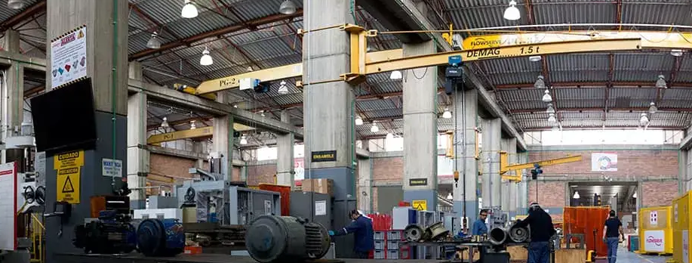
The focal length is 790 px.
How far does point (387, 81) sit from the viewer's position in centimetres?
3693

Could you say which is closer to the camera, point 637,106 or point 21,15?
point 21,15

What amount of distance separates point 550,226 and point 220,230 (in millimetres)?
6537

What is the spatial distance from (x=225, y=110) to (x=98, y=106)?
25.0 m

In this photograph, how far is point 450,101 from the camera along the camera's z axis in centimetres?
3857

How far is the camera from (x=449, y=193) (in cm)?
4293

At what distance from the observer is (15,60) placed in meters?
26.4

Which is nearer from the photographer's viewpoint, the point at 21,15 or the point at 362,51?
the point at 362,51

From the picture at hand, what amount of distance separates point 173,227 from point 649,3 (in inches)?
889

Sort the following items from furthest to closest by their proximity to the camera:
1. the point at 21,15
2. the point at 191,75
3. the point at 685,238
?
the point at 191,75 → the point at 21,15 → the point at 685,238

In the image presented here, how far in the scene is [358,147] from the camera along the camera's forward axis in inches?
1966

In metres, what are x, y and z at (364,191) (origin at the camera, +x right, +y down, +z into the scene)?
(1.11, 3.81, 50.80)

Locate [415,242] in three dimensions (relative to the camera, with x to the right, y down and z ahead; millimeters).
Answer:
(1299, 2107, 15253)

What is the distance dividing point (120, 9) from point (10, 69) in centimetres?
1854

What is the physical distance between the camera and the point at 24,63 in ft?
87.6

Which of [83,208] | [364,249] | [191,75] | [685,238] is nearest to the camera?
[83,208]

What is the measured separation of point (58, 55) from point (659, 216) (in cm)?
2766

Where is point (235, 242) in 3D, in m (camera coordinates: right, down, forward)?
(-1.70, 1.69, 12.03)

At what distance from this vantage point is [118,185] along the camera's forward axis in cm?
960

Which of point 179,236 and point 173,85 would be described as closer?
point 179,236

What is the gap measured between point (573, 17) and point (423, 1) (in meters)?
5.93

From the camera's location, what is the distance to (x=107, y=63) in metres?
9.80

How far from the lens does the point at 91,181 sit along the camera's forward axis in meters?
9.55
